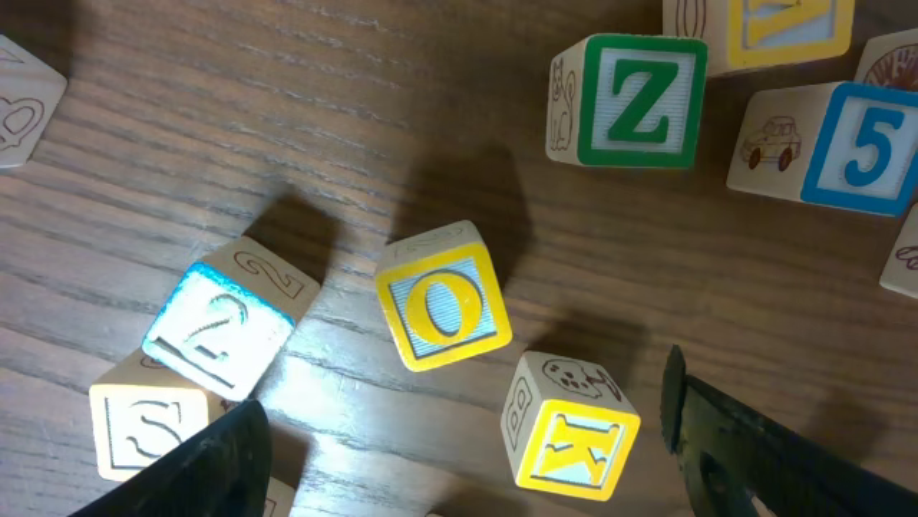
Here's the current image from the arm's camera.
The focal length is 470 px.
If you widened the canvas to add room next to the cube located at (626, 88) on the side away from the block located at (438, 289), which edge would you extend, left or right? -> Right
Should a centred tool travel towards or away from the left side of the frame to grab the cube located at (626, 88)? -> Away from
